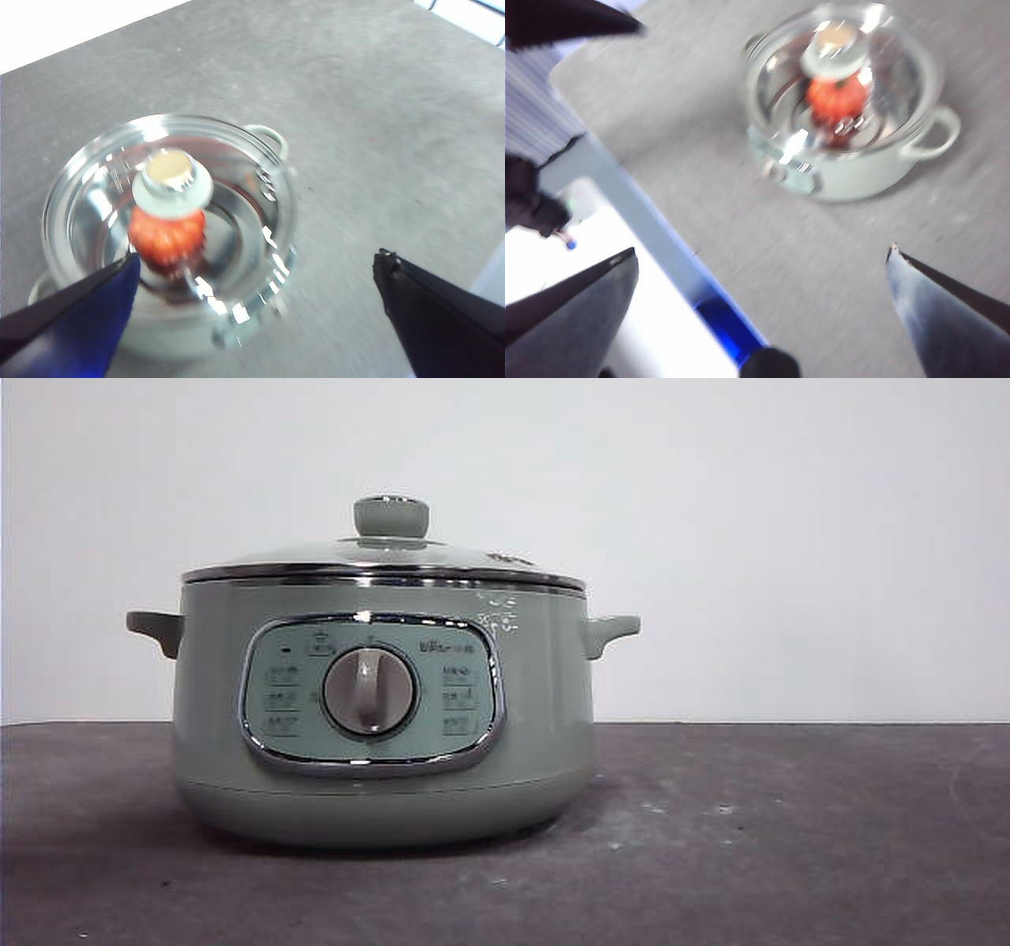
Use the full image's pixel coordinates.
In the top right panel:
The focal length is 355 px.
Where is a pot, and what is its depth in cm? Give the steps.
Pixel: (860, 177)
Opposite edges: (749, 139), (936, 64)
Size in the image = sqrt((936 - 749)^2 + (139 - 64)^2) = 201 px
Real size: about 24.0 cm
Distance = focal length * real size / size in the image = 355 * 24.0 / 201 = 42.4 cm
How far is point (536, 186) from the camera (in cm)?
50.1
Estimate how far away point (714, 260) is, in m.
0.51
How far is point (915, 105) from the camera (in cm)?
42.9
